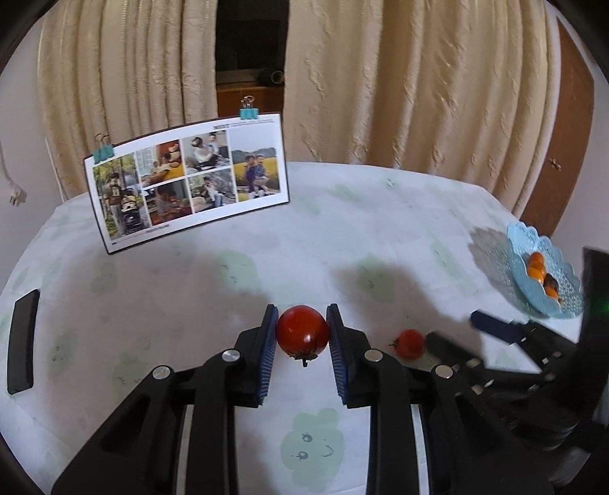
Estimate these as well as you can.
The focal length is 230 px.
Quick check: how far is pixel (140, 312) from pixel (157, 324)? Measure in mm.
29 millimeters
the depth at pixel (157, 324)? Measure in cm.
19.1 centimeters
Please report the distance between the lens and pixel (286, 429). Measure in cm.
13.5 centimeters
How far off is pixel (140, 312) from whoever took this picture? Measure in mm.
197 millimeters
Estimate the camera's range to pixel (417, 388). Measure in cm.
6.2 centimeters
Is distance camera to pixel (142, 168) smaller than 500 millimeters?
yes
